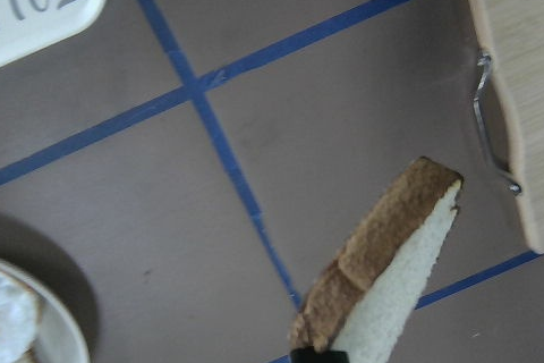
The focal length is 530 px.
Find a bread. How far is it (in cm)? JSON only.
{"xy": [357, 307], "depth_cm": 14.5}
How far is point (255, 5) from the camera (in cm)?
32.2
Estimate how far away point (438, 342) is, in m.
0.455
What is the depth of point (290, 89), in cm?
34.6
